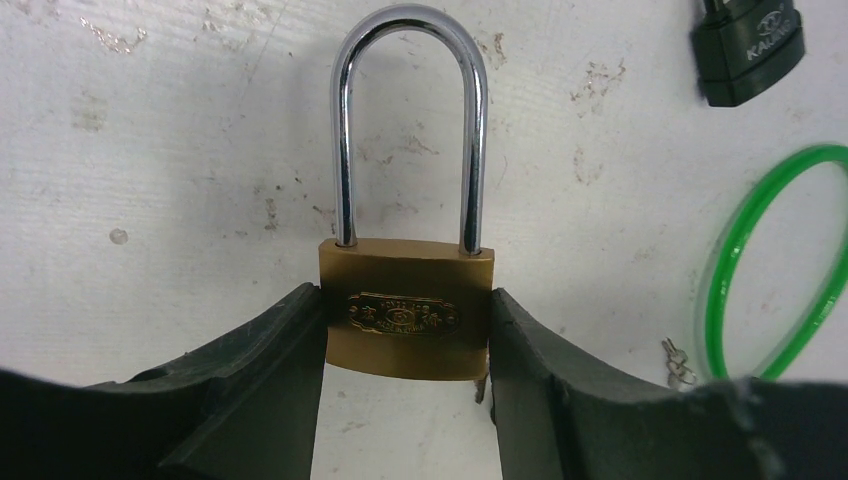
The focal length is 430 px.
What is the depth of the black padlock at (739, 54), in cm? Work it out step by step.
Physical size ≈ 6.0 cm
Edges: (694, 54), (803, 54)
Size in pixels = 803 - 694 = 109 px
Depth = focal length × physical size / size in pixels = 430 × 6.0 / 109 = 23.7 cm
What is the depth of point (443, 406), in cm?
28.3
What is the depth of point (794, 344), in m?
0.404
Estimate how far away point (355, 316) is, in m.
0.138
